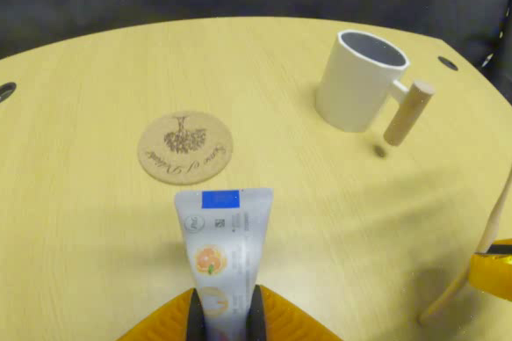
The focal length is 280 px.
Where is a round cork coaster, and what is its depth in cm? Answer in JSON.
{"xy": [184, 150], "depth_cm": 29.1}
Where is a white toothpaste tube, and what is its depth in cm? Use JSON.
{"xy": [223, 216], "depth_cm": 11.9}
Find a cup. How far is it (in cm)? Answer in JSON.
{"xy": [368, 64], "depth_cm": 23.1}
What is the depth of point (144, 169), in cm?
27.8
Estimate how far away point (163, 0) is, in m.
0.54
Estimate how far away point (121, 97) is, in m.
0.34
